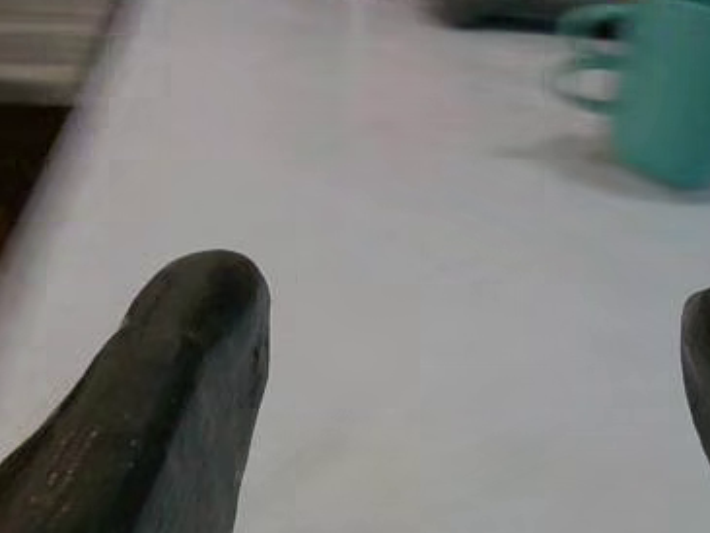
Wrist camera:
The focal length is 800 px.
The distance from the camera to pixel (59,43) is 48 centimetres.
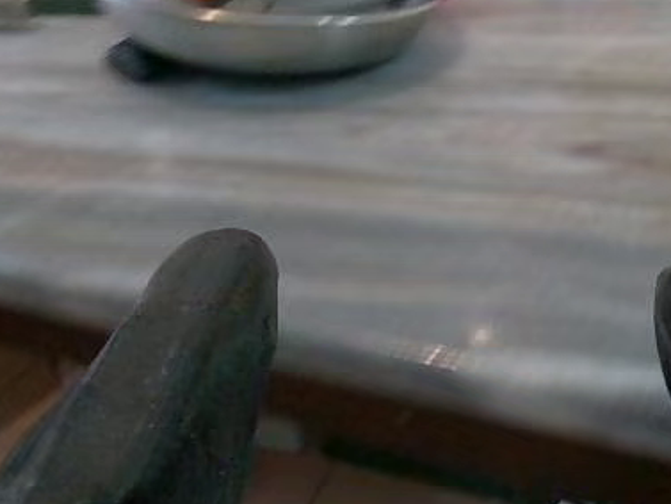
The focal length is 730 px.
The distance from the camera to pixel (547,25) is 38 centimetres.
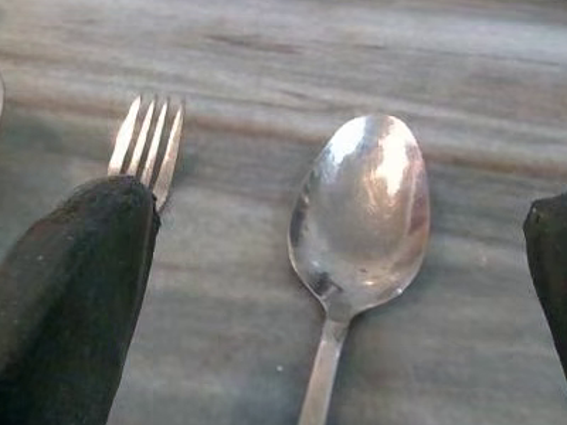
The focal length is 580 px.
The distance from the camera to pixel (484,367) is 14 centimetres.
